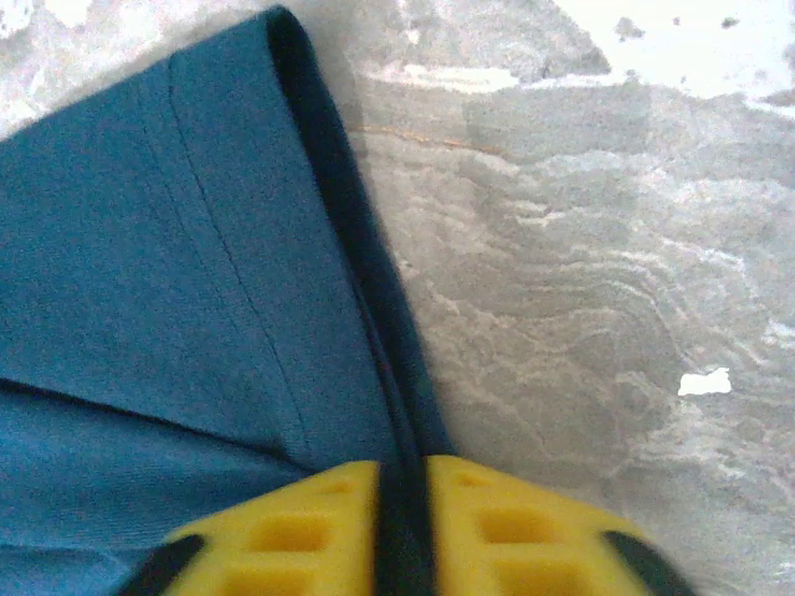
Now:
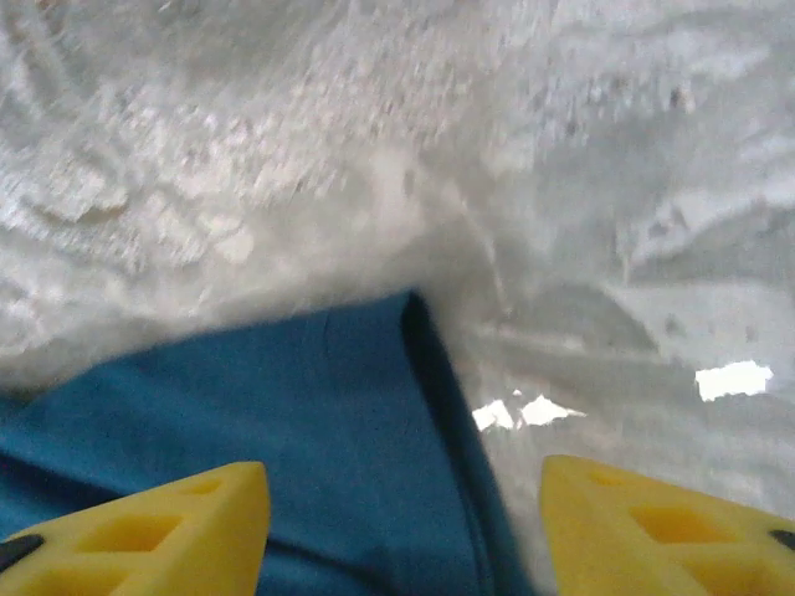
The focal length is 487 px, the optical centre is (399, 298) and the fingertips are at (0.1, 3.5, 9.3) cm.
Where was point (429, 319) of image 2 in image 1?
[307, 47]
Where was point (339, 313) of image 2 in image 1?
[185, 51]
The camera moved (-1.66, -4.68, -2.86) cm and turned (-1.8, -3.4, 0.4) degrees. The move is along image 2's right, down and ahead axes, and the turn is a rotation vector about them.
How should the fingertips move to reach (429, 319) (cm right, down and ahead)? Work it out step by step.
Same point in image 1: (307, 47)
Lens distortion: small
Without the rotation = (307, 47) rotated by (1.8, 3.4, -0.4) degrees = (334, 30)
Disparity in y = 30 - 319 = -289 px
Pixels from centre = 30 - 298 = -268 px
Depth = (focal length × move down - pixels from centre × move ahead) / disparity = (487 × (-4.68) - (-268) × (-2.86)) / (-289) = (-2279.16 - 766.48) / (-289) = -3045.64 / (-289) = 10.5 cm
Right of the camera = (x - centre x) × depth / focal length = (429 - 399) × 10.5 / 487 = 0.6 cm
Down from the camera = (y - centre y) × depth / focal length = (319 - 298) × 10.5 / 487 = 0.5 cm
Offset = (right, down, depth) - fingertips = (0.6, 0.5, 10.5) - (0.1, 3.5, 9.3) = (0.5, -3.0, 1.2) cm
Is that point where the fingertips would close? no
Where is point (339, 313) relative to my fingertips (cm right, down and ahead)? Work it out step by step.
Same point in image 1: (185, 51)
Lens distortion: small
Without the rotation = (185, 51) rotated by (1.8, 3.4, -0.4) degrees = (214, 39)
Disparity in y = 39 - 313 = -274 px
Pixels from centre = 39 - 298 = -259 px
Depth = (focal length × move down - pixels from centre × move ahead) / disparity = (487 × (-4.68) - (-259) × (-2.86)) / (-274) = (-2279.16 - 740.74) / (-274) = -3019.9 / (-274) = 11.0 cm
Right of the camera = (x - centre x) × depth / focal length = (339 - 399) × 11.0 / 487 = -1.4 cm
Down from the camera = (y - centre y) × depth / focal length = (313 - 298) × 11.0 / 487 = 0.3 cm
Offset = (right, down, depth) - fingertips = (-1.4, 0.3, 11.0) - (0.1, 3.5, 9.3) = (-1.5, -3.2, 1.7) cm
Is that point where the fingertips would close? no
